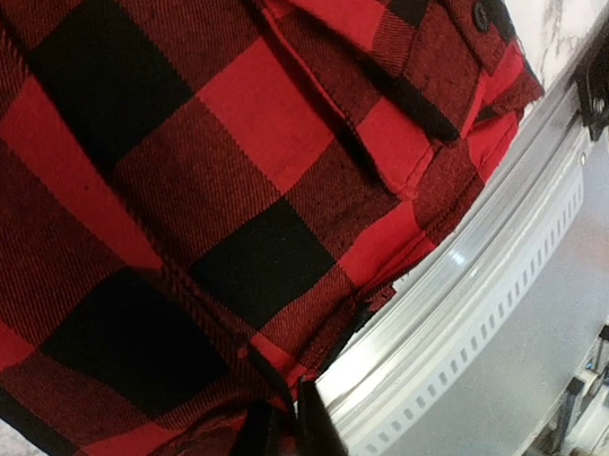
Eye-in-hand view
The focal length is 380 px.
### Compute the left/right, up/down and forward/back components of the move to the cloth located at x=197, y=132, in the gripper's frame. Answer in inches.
1.0 in to the left; 2.4 in up; 1.5 in forward

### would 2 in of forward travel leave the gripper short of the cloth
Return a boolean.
False

